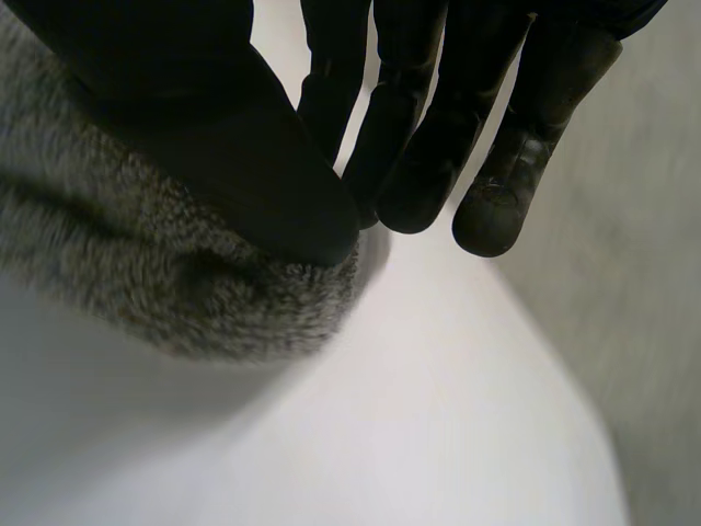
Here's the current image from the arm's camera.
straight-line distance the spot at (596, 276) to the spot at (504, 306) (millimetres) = 154
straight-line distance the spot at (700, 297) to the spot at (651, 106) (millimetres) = 263
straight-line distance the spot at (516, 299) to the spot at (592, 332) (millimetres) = 127
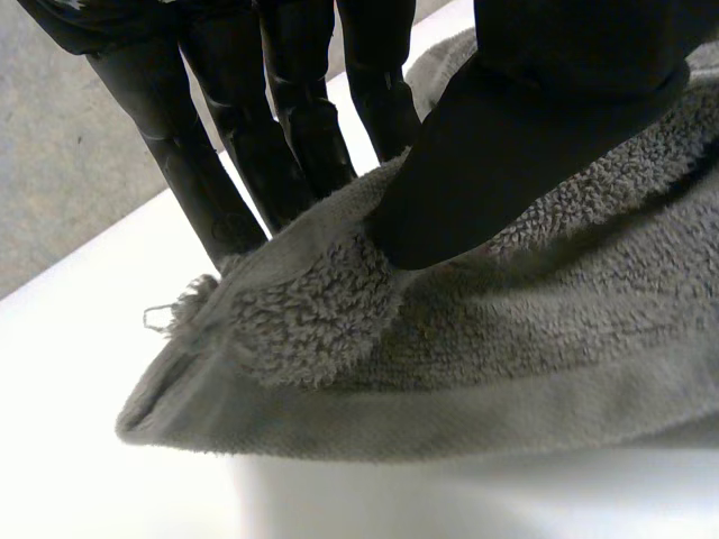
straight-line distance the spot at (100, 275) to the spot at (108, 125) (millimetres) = 197
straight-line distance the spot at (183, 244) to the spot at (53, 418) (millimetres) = 199
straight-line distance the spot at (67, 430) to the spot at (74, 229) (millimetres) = 340
